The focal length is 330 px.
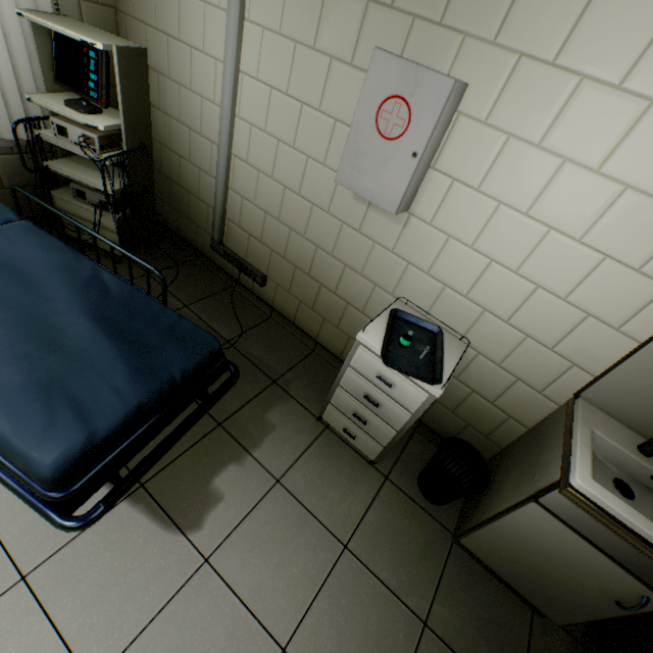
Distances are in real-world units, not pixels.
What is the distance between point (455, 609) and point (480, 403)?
1.09 meters

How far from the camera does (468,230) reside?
1680 mm

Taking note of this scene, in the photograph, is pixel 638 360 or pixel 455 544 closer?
pixel 638 360

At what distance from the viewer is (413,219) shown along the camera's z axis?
5.97ft

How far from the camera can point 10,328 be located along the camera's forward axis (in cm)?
122

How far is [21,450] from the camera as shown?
949 mm

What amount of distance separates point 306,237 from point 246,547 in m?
1.88

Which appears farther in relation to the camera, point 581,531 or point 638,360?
point 638,360

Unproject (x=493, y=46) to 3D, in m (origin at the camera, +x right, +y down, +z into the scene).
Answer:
(0.68, -1.15, 1.34)

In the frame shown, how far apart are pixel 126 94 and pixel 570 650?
4152 mm

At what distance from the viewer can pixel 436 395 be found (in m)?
1.58

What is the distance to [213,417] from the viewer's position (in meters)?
2.06

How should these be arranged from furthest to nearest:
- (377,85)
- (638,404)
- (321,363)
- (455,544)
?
(321,363) > (455,544) > (638,404) > (377,85)

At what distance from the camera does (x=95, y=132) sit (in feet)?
7.26

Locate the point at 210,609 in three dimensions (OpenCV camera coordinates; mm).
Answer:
(-507, 1241, 1431)

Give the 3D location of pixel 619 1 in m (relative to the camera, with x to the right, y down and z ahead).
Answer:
(1.00, -1.10, 1.11)

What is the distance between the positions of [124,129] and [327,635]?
3.16 metres

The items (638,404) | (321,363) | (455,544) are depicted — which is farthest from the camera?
(321,363)

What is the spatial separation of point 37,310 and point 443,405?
7.37 feet

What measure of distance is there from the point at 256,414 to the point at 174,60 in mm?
2554

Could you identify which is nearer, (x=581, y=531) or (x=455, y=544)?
(x=581, y=531)

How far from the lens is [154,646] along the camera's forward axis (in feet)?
4.29

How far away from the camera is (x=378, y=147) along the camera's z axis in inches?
62.1
